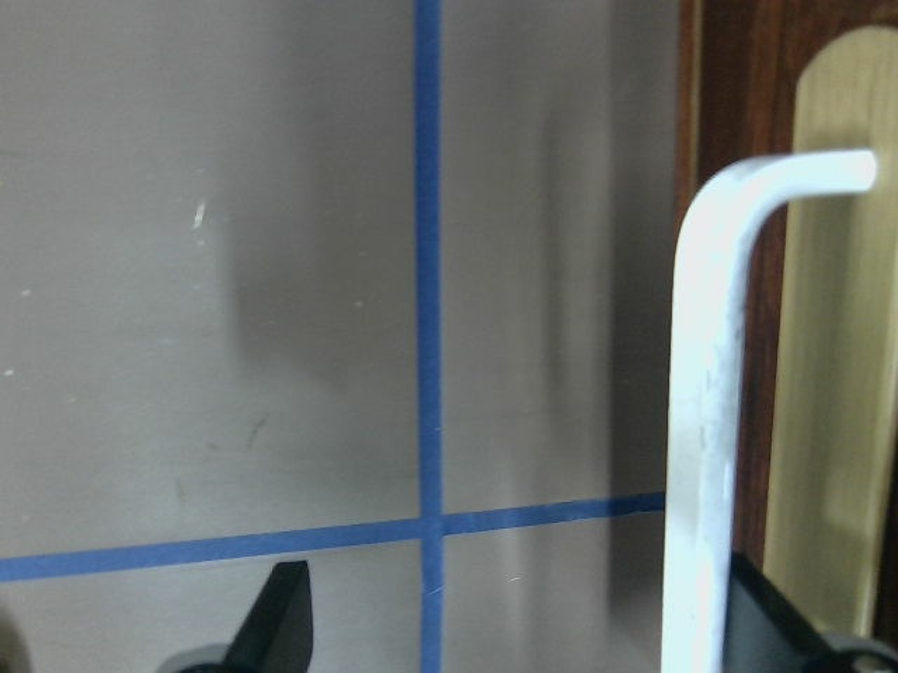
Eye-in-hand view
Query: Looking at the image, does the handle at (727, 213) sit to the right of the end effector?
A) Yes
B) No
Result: A
